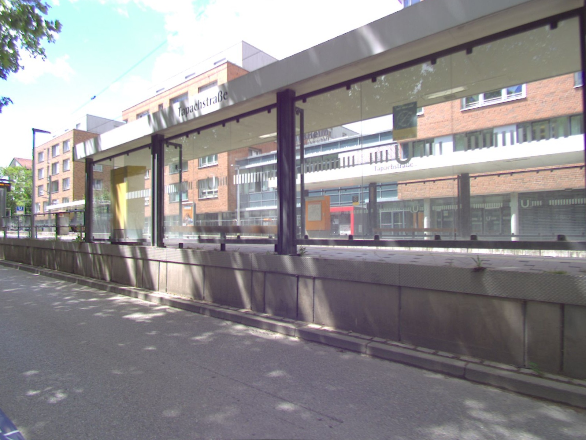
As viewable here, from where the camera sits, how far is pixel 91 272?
9.21 m

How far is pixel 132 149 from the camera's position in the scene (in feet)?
27.7

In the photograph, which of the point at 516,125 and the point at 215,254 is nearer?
the point at 516,125

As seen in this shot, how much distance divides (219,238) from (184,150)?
3.69 meters

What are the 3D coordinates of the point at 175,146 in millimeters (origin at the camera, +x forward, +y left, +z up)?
(7972, 2625, 1593)

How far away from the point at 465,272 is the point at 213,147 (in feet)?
22.1

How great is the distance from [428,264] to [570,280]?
1.27 meters

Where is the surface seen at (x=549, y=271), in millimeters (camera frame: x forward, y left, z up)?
(3567, -2390, -465)

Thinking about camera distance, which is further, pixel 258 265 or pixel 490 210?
pixel 258 265

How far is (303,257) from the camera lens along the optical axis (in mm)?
5085

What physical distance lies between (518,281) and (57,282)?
10.1 m

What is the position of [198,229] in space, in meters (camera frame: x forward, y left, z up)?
(6.85, 1.80, -0.18)

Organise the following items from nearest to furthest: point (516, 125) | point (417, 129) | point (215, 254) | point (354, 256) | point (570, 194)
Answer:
point (570, 194) < point (516, 125) < point (417, 129) < point (354, 256) < point (215, 254)

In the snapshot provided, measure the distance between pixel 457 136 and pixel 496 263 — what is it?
1730 cm

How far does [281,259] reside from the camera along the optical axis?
5312 millimetres

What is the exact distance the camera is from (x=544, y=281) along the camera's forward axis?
11.2ft

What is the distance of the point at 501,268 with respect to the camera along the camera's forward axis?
3.63 meters

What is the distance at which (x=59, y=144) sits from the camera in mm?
54193

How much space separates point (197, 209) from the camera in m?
6.79

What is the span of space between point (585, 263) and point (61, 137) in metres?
63.5

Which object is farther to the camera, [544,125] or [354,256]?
[354,256]

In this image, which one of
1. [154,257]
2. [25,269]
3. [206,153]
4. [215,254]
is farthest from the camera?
[25,269]

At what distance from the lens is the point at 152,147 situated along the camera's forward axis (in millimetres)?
8721
